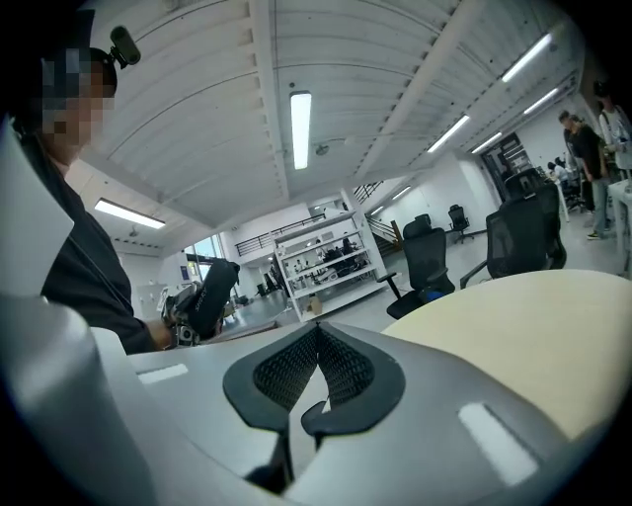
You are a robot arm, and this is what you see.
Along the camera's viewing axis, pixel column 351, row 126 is 75.3 inches out.
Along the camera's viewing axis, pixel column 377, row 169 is 141.6 inches out.
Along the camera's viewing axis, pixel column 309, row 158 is 95.8 inches out.
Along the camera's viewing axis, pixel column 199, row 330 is 8.6 inches out.
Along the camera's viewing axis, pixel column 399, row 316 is 44.5 inches out.
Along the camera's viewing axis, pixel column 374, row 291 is 121.9 inches out.
